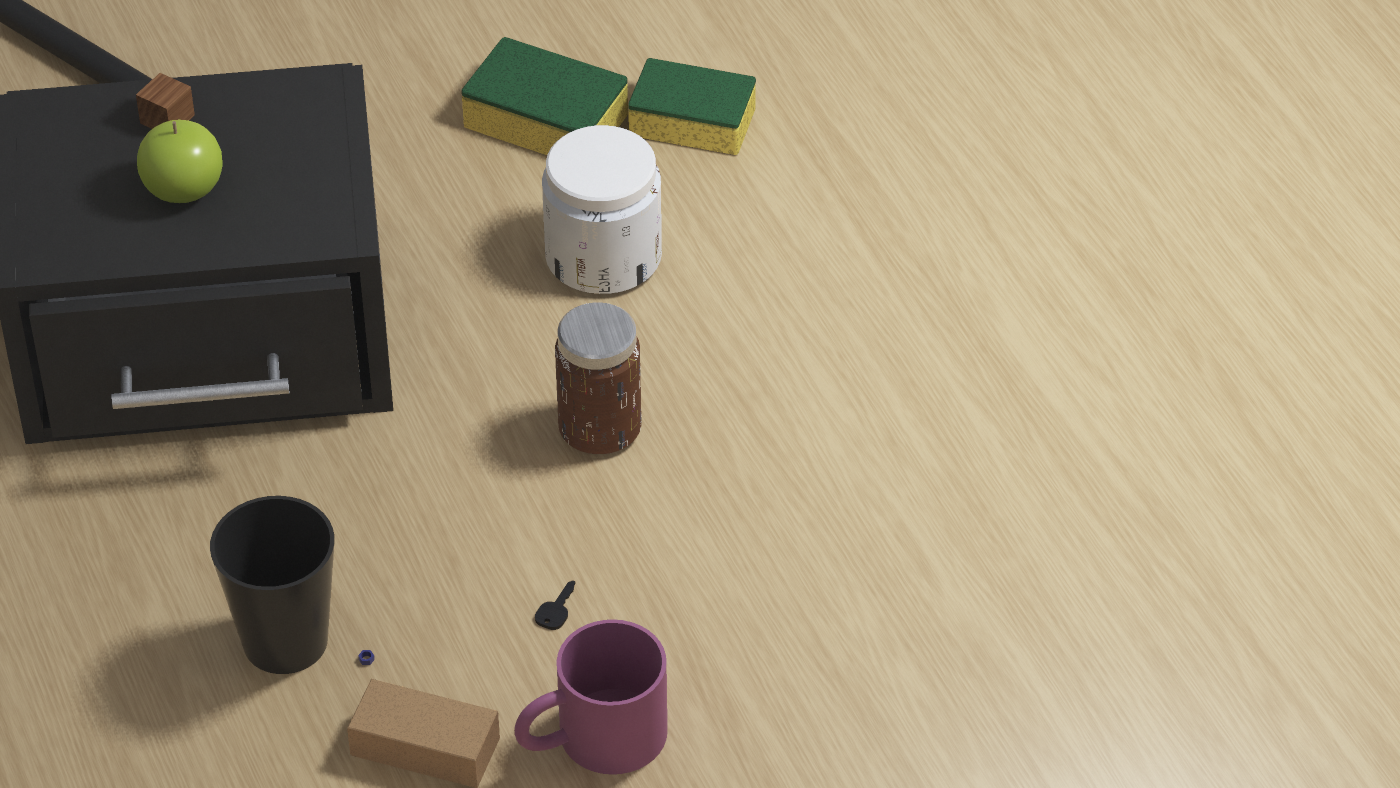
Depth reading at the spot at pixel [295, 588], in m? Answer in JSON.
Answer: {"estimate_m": 2.5}
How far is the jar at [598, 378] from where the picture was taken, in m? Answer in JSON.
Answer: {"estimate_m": 2.6}
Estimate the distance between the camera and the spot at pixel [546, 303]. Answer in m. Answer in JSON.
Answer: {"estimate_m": 2.8}
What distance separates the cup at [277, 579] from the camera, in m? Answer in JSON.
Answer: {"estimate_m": 2.6}
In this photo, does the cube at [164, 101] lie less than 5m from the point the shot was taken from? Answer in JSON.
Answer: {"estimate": true}
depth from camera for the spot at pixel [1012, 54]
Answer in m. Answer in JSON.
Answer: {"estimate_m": 3.0}
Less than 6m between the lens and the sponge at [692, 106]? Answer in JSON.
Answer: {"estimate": true}
